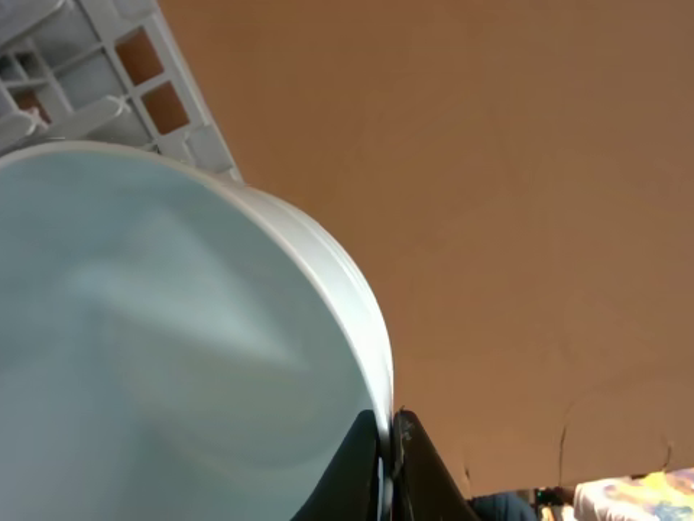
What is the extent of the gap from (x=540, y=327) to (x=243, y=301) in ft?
1.27

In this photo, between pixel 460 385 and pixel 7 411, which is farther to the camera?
pixel 460 385

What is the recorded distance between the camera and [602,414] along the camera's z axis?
0.48 meters

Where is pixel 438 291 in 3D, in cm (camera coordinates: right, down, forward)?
(9.1, 3.0, 45.4)

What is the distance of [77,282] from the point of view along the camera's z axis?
128mm

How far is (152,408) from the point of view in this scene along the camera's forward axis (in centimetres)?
13.7

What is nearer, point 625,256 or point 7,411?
point 7,411

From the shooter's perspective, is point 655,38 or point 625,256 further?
point 625,256

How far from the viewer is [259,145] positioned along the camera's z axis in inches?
16.68

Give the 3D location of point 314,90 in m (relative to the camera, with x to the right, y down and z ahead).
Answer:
(-0.026, -0.140, 0.390)

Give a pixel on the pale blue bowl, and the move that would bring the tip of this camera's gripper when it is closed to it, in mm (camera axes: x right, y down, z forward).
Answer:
(143, 333), offset (-64, -14, 42)

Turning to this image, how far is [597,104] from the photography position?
1.124 ft

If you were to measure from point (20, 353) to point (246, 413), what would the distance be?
0.192 feet

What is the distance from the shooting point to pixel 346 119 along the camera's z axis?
395 mm

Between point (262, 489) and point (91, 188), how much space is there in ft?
0.30

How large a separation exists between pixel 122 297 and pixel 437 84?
12.00 inches

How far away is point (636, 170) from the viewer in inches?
14.11

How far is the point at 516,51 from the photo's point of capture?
1.108 feet
